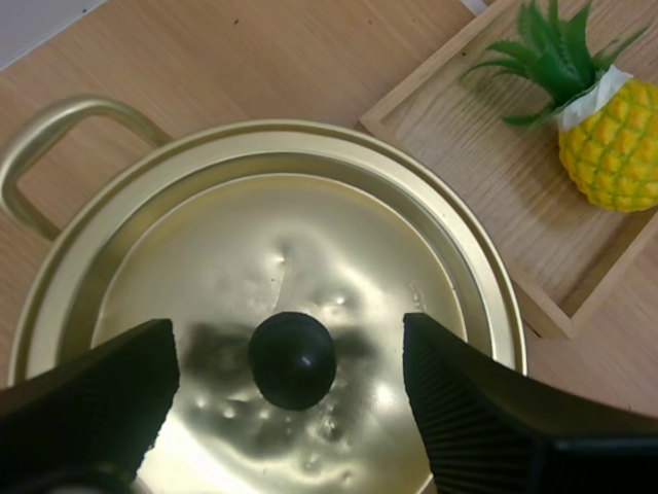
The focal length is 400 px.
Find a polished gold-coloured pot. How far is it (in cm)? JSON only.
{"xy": [248, 221], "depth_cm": 14.0}
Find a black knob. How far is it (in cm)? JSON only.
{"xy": [291, 347], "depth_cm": 10.7}
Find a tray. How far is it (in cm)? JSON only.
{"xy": [568, 249], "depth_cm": 23.1}
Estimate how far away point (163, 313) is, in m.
0.131
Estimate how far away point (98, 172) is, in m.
0.203
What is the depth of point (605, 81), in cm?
19.4
